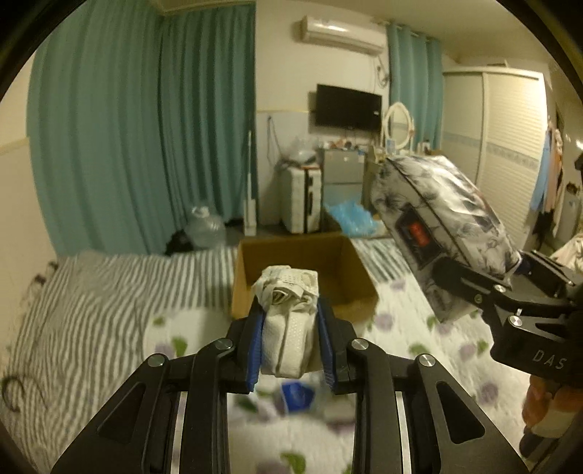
Tell me how much more distant the surface at x=253, y=225 is than the surface at x=175, y=273. (Unit: meters) Reply in plain English.
Seen from the camera, the surface at x=253, y=225 lies further off than the surface at x=175, y=273 by about 1.66 m.
How much extra distance from the camera does the surface at x=264, y=232 have compared with the surface at x=203, y=322, in meters? Reply in plain English.
Seen from the camera, the surface at x=264, y=232 lies further off than the surface at x=203, y=322 by about 1.81 m.
What's the depth to the surface at x=232, y=157, in meters? Reply in plain English.
The z-distance from the camera to the surface at x=232, y=157 is 2.03 m.
Ranking the surface at x=325, y=314 and the surface at x=258, y=71 by distance from the camera, which comes out farther? Reply in plain English.
Of the surface at x=325, y=314 and the surface at x=258, y=71, the more remote from the camera is the surface at x=258, y=71.
The surface at x=264, y=232 to the surface at x=258, y=71, how far, in meters? Reply in plain English.
The real-world distance between the surface at x=264, y=232 and the surface at x=258, y=71 is approximately 1.59 m.
